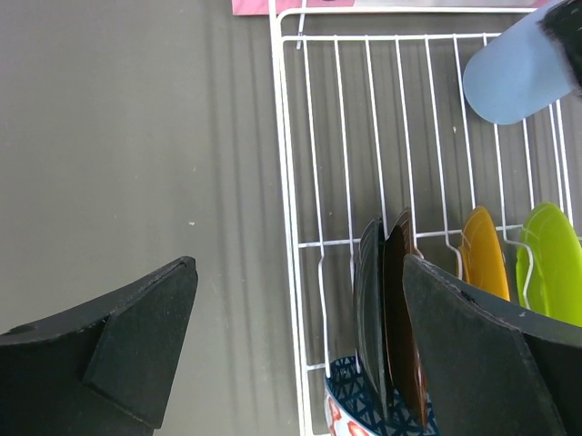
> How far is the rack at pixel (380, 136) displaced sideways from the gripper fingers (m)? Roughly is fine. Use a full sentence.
Compared with the fingertips, the rack at pixel (380, 136) sits off to the side by 0.08 meters to the right.
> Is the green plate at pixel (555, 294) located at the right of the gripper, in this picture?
Yes
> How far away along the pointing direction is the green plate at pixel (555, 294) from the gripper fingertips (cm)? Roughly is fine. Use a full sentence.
The remaining forward travel before the fingers are even with the green plate at pixel (555, 294) is 4 centimeters.
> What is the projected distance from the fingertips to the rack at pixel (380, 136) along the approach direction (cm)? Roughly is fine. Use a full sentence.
The remaining forward travel before the fingers are even with the rack at pixel (380, 136) is 20 centimeters.
